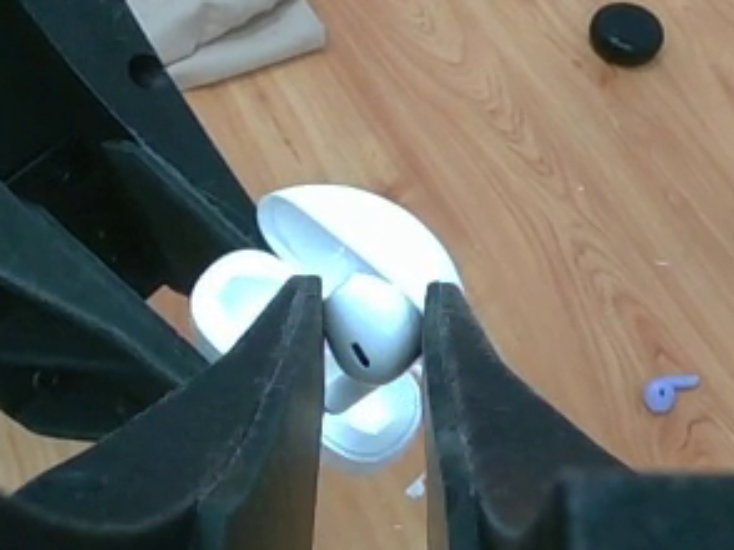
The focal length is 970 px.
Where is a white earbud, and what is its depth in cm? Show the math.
Location: (370, 321)
Edges: (333, 291), (409, 367)
Apparent size = √((409 − 333)² + (367 − 291)²) = 107 px
True size ≈ 1.6 cm
Distance from the camera = focal length × true size / apparent size = 970 × 1.6 / 107 = 14.5 cm
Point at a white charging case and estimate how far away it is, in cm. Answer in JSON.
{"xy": [328, 233], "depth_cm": 17.1}
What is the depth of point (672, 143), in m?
0.603
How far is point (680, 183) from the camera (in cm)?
58.3
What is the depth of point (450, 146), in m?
0.584
